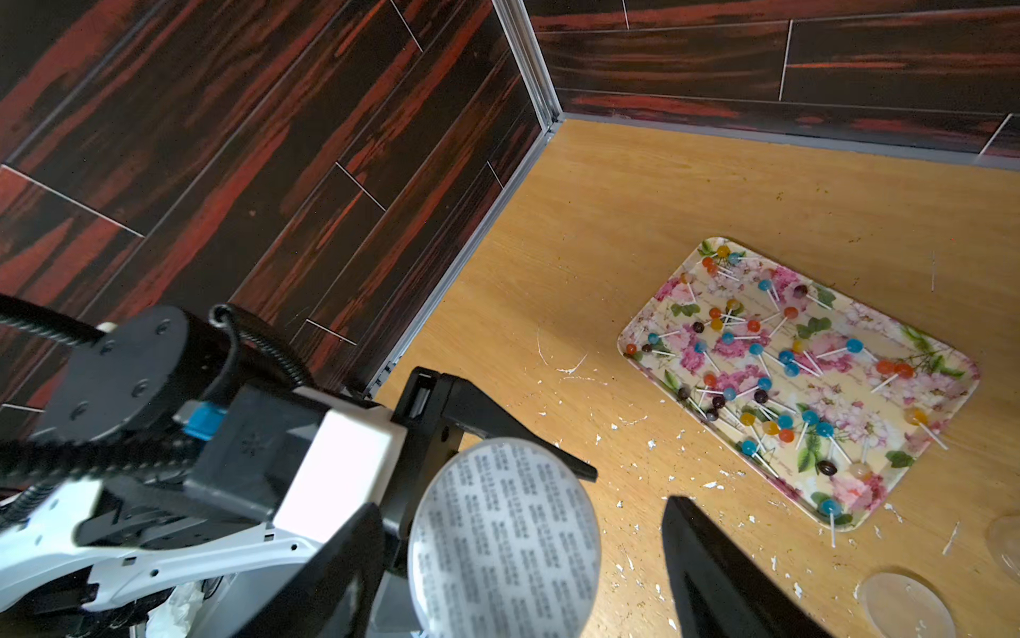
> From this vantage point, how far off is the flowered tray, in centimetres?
35.8
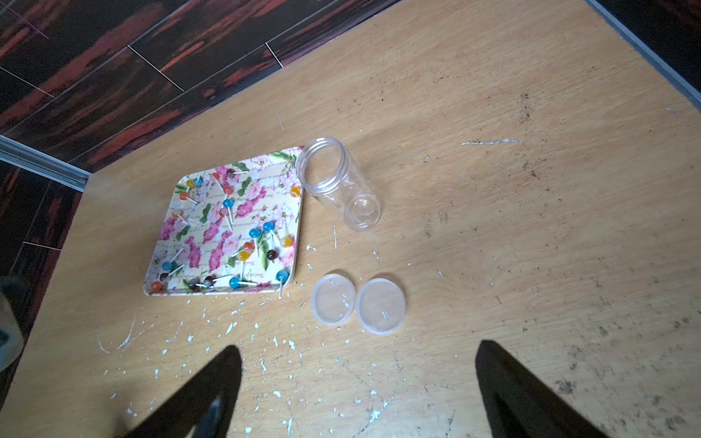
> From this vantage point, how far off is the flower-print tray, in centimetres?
42.0
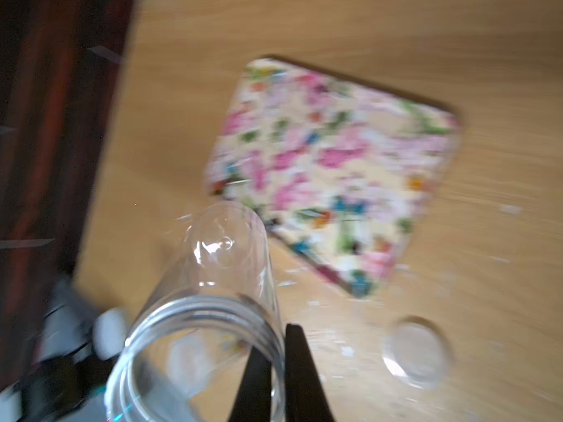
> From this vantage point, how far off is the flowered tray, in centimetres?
35.1
